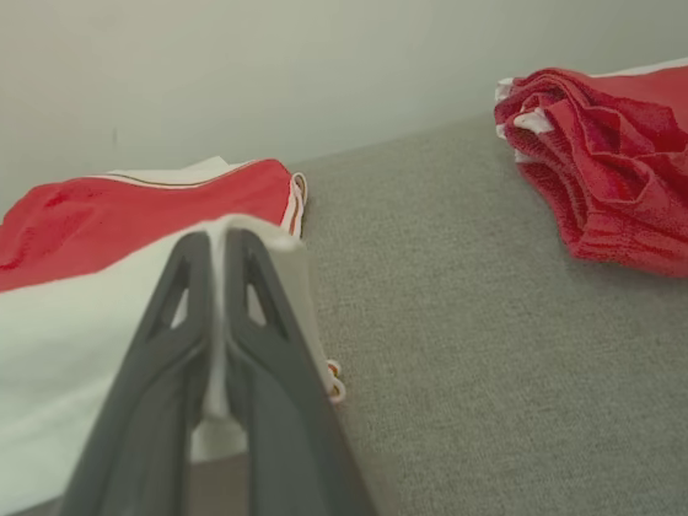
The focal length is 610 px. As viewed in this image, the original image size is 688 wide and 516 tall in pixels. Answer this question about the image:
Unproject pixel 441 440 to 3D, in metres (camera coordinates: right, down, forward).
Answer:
(0.034, 0.066, 0.241)

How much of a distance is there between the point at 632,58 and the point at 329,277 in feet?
1.370

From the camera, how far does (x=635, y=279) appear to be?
0.287m

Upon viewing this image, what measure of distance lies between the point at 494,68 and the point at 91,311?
1.664 ft

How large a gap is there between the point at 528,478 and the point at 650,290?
105 mm

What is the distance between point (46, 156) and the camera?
548 millimetres

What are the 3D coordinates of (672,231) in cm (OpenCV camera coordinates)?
(12.7, -1.1, 26.0)

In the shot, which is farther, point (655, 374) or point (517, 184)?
point (517, 184)

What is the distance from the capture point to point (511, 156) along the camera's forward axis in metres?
0.381

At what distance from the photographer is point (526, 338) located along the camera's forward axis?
271 mm

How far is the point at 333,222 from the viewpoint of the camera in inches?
14.04

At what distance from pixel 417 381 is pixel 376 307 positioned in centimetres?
4.6

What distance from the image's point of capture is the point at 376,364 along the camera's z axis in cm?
27.1

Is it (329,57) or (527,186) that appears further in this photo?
(329,57)

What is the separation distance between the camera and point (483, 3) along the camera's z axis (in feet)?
1.718

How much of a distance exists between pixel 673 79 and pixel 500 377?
21.1cm

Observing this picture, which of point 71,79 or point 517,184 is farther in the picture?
point 71,79

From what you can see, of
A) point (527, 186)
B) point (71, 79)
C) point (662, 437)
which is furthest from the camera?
point (71, 79)

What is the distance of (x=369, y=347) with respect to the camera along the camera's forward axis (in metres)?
0.279

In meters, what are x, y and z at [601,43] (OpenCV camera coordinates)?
(0.228, -0.193, 0.564)

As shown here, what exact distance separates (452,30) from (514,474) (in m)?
0.412

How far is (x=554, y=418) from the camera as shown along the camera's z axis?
0.795ft

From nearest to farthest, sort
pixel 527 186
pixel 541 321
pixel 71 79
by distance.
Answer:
pixel 541 321 < pixel 527 186 < pixel 71 79
